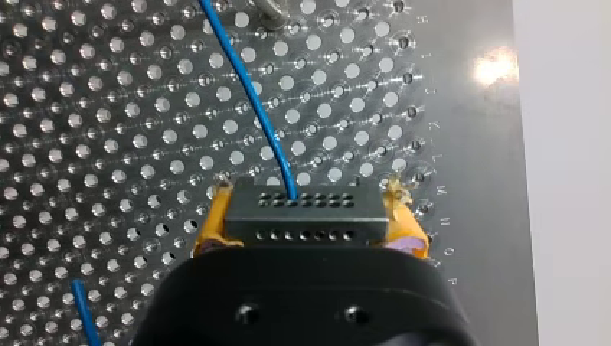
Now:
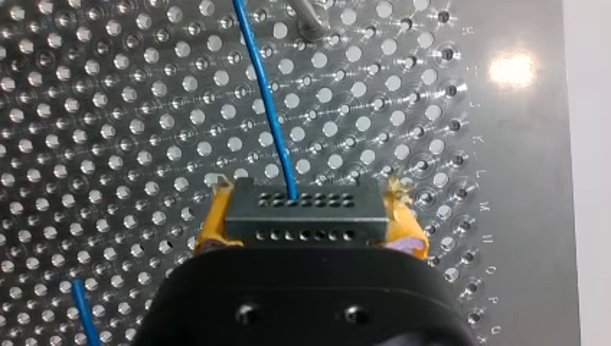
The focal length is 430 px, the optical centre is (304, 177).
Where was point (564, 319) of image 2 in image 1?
[520, 299]
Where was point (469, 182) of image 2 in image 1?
[427, 167]
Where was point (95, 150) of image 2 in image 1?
[63, 139]
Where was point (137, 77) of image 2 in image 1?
[103, 66]
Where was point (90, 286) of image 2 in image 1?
[59, 274]
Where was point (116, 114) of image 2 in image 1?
[82, 103]
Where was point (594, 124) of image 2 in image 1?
[545, 110]
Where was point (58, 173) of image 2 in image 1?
[26, 162]
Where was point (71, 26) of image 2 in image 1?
[36, 16]
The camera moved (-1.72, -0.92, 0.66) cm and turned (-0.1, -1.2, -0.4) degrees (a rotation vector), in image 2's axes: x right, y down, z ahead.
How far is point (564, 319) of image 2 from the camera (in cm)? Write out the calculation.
Match in image 1: (520, 299)
Lens distortion: small
Without the rotation = (520, 299) rotated by (0.1, 1.2, 0.4) degrees = (530, 301)
Disparity in x = 530 - 564 = -34 px
Pixels from centre = 530 - 304 = 226 px
Depth = (focal length * move right - pixels from centre * move ahead) / disparity = (430 * (-1.72) - 226 * 0.66) / (-34) = (-739.6 - 149.16) / (-34) = -888.76 / (-34) = 26.1 cm
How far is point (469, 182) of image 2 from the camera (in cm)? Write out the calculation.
Match in image 1: (427, 167)
Lens distortion: small
Without the rotation = (427, 167) rotated by (0.1, 1.2, 0.4) degrees = (437, 167)
Disparity in x = 437 - 469 = -32 px
Pixels from centre = 437 - 304 = 133 px
Depth = (focal length * move right - pixels from centre * move ahead) / disparity = (430 * (-1.72) - 133 * 0.66) / (-32) = (-739.6 - 87.78) / (-32) = -827.38 / (-32) = 25.9 cm
